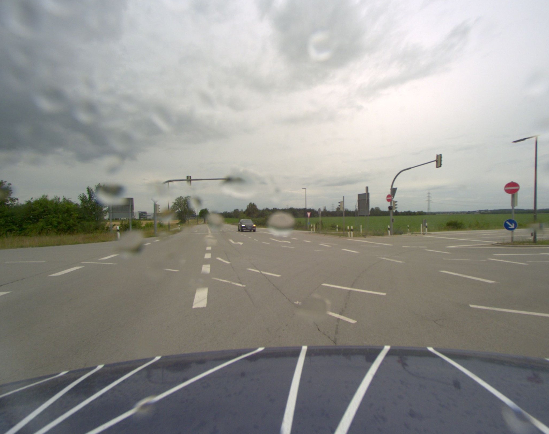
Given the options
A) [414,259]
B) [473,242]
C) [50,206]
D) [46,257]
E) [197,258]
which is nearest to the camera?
[414,259]

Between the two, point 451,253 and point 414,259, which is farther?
point 451,253

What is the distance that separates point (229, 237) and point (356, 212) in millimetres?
13651

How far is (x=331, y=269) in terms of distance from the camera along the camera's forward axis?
25.9ft

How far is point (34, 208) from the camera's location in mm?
27374

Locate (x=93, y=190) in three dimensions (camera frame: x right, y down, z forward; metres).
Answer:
(-20.47, -2.94, 31.27)

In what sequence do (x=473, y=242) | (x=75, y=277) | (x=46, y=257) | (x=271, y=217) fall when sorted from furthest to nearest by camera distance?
1. (x=271, y=217)
2. (x=473, y=242)
3. (x=46, y=257)
4. (x=75, y=277)

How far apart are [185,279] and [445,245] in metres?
15.8

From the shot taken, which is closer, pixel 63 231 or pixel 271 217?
pixel 63 231

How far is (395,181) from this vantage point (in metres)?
22.2

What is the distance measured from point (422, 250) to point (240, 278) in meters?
10.5

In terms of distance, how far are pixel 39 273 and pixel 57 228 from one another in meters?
24.4

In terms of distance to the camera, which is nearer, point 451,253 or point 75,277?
point 75,277

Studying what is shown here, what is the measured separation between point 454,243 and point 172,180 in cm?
2625

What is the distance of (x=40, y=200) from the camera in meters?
28.1

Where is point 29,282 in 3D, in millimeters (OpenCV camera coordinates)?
(-6478, 1769, 7460)

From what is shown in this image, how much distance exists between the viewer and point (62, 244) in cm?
1788

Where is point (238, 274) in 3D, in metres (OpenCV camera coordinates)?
(-1.05, 1.76, 7.70)

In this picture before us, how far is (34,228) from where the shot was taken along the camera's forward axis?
1047 inches

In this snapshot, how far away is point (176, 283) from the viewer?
6771mm

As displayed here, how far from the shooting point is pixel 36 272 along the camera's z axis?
888 cm

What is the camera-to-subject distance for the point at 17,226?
26.6m

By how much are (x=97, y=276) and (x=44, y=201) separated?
27.8 m
